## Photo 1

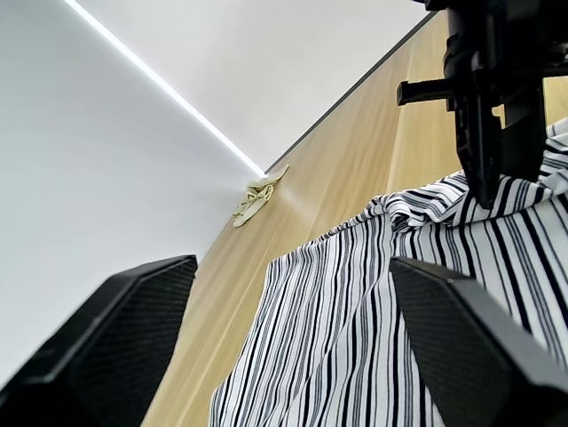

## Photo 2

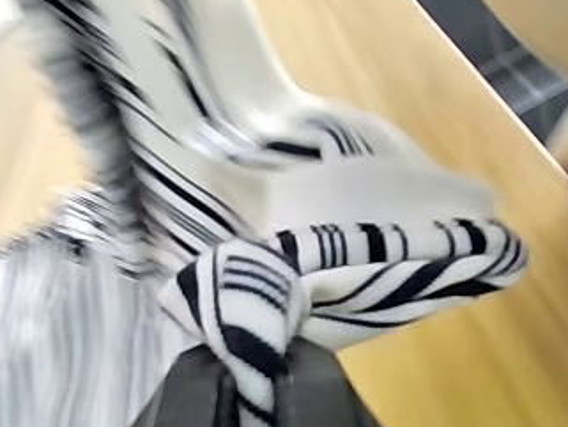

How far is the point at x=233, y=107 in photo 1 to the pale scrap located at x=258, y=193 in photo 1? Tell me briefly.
Just about 383 millimeters.
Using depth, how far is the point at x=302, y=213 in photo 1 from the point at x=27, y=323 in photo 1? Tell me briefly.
About 622 millimeters.
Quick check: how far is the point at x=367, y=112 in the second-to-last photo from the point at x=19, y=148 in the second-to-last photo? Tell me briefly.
Looks like 821 millimeters.
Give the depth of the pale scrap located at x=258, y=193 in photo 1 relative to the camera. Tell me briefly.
Depth: 825 millimeters.
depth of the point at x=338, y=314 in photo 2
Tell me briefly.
96 millimeters from the camera.
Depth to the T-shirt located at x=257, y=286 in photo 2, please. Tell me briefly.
Looks like 81 millimeters.
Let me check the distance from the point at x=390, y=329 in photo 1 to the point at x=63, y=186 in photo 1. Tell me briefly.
Straight line: 827 millimeters.
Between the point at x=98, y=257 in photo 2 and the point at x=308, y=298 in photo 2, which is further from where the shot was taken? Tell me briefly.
The point at x=98, y=257 in photo 2 is farther.
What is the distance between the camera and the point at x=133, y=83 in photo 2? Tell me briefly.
Around 146 millimeters.
